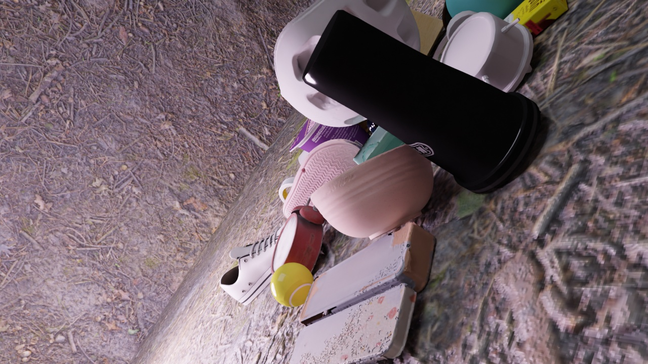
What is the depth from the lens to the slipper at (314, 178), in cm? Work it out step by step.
Edges: (282, 209), (359, 147)
Actual span across the line of sight ≈ 17.9 cm
Span in pixels = √((359 - 282)² + (209 - 147)²) = 99 px
Focal length ≈ 460 px
Distance = focal length · actual span / span in pixels = 460 · 17.9 / 99 = 83.2 cm
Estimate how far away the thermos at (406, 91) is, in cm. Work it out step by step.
Edges: (313, 49), (526, 156)
Actual span across the line of sight ≈ 22.9 cm
Span in pixels = √((526 - 313)² + (156 - 49)²) = 238 px
Distance = focal length · actual span / span in pixels = 460 · 22.9 / 238 = 44.3 cm
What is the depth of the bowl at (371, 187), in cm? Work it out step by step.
Edges: (324, 218), (431, 165)
Actual span across the line of sight ≈ 14.0 cm
Span in pixels = √((431 - 324)² + (218 - 165)²) = 119 px
Distance = focal length · actual span / span in pixels = 460 · 14.0 / 119 = 54.1 cm
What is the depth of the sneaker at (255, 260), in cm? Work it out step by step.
Edges: (271, 234), (246, 305)
Actual span across the line of sight ≈ 15.6 cm
Span in pixels = √((271 - 246)² + (305 - 234)²) = 75 px
Distance = focal length · actual span / span in pixels = 460 · 15.6 / 75 = 95.7 cm
